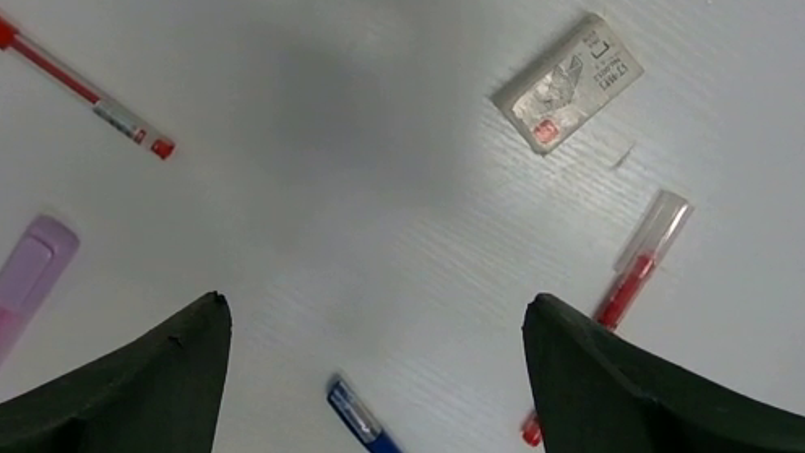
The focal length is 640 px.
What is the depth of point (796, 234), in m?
0.292
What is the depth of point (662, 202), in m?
0.291
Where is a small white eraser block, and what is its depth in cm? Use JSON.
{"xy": [570, 85], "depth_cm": 26.4}
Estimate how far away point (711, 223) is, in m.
0.292
